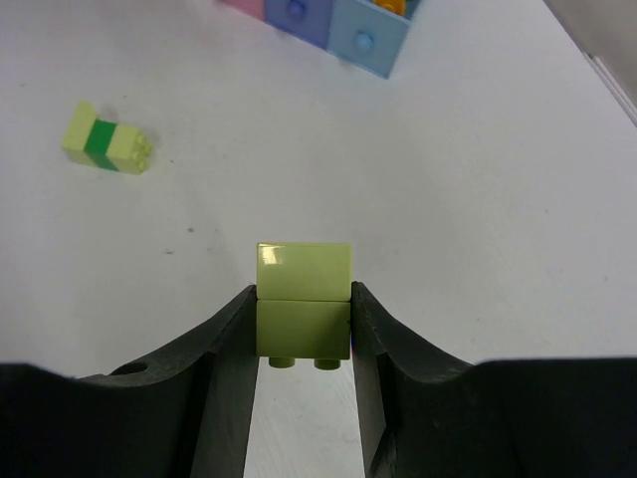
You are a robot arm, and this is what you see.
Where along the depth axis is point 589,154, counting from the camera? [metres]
~0.422 metres
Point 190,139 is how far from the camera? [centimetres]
~37.4 centimetres
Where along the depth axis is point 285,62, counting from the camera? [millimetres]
~409 millimetres
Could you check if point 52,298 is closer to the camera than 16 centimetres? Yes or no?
No
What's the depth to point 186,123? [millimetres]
~378 millimetres
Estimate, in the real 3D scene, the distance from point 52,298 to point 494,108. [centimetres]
~46.4 centimetres
